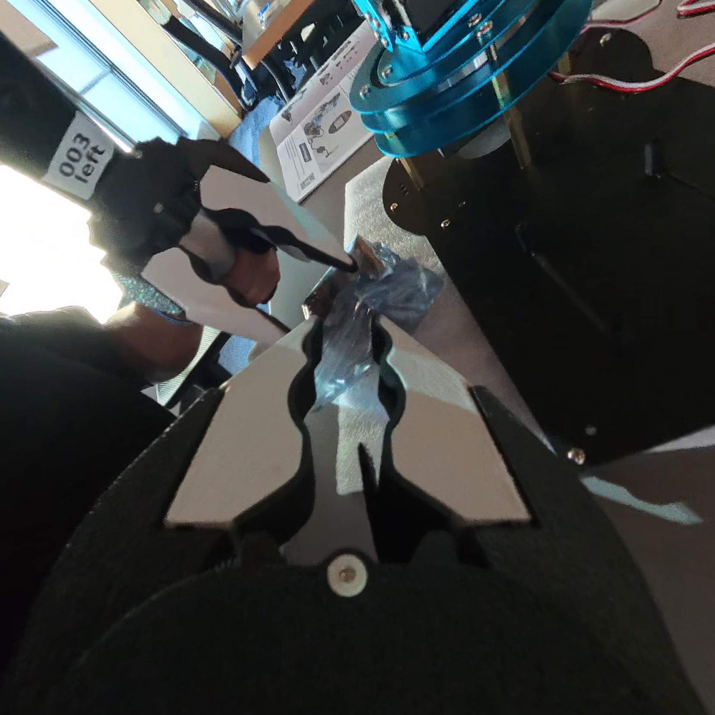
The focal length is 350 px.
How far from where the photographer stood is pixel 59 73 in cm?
278.4

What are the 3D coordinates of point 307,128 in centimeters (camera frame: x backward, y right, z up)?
(-47.4, -7.1, 31.6)

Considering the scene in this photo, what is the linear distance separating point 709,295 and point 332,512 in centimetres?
18.1

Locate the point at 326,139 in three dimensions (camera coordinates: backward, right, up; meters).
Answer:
(-0.422, -0.040, 0.267)

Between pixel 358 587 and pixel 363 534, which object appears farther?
pixel 363 534

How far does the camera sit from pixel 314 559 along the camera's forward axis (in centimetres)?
17.9

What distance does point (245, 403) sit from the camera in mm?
89

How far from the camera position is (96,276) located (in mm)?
2119

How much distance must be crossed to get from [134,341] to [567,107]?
1.358ft

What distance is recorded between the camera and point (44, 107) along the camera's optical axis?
15.3 centimetres

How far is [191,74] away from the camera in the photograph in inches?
145.60

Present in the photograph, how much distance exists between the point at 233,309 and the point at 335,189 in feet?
0.775

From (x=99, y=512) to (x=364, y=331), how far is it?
11.8 cm

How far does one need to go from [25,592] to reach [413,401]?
258 mm

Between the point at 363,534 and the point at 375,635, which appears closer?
the point at 375,635

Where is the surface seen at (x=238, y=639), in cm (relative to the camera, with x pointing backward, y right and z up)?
(-4.5, -1.6, -3.7)

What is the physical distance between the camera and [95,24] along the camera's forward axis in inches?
129.13

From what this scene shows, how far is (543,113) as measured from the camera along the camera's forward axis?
0.664 ft

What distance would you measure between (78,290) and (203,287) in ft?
7.909

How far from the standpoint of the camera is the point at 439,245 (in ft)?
0.681
